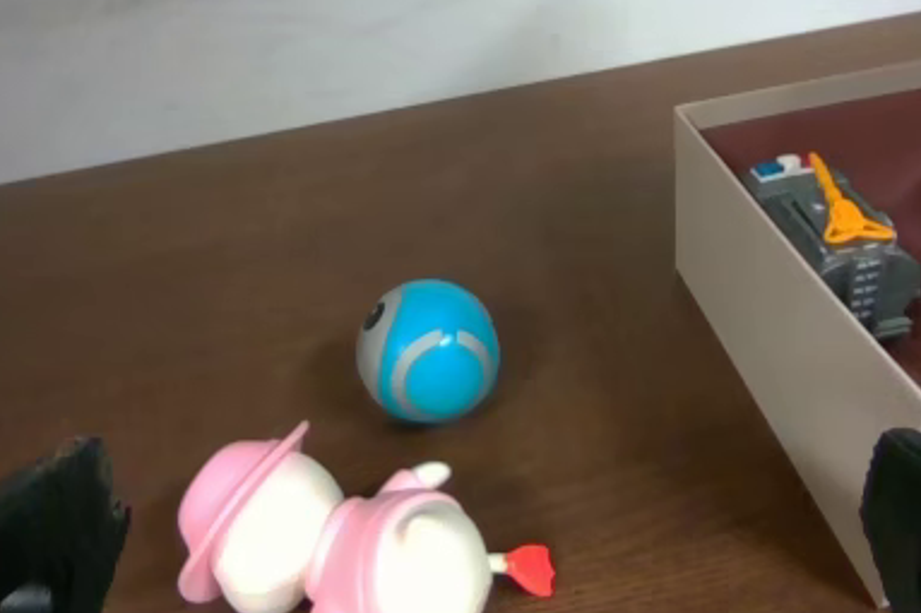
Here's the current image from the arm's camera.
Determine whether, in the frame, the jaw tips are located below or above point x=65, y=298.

below

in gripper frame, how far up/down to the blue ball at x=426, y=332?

10.7 centimetres down

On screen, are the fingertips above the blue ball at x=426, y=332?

no

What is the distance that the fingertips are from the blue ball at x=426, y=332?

21.0 centimetres

